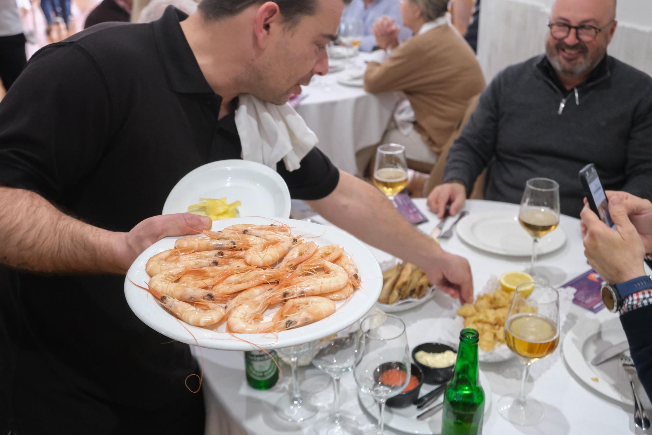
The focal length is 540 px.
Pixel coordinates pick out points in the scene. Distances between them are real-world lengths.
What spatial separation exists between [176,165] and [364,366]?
2.26ft

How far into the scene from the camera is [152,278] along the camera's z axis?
953 millimetres

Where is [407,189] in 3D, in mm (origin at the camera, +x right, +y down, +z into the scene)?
(735, -250, 4809)

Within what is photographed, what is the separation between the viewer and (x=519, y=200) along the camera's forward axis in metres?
2.64

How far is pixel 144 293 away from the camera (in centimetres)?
93

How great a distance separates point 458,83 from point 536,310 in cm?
303

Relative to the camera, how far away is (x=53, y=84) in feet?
3.74

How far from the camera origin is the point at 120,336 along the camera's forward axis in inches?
54.0

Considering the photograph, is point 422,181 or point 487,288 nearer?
point 487,288

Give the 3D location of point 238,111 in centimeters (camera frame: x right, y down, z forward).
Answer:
(-24, -29, 147)

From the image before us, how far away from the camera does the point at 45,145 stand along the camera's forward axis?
1.11 metres

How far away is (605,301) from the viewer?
137 centimetres

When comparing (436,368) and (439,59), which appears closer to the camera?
(436,368)

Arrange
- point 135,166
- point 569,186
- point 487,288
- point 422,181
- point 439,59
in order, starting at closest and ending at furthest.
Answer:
point 135,166, point 487,288, point 569,186, point 439,59, point 422,181

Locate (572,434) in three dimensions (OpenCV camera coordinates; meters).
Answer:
(0.51, 0.45, 1.11)

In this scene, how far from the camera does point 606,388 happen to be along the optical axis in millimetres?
1198

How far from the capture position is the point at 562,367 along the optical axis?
4.27 ft

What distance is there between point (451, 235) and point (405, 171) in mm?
335

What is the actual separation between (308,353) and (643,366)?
2.38ft

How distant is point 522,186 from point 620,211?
1279mm

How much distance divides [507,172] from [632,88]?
662 mm

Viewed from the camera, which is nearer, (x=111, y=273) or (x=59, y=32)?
(x=111, y=273)

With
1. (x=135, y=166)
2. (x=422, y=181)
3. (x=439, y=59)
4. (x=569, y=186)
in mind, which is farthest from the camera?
(x=422, y=181)
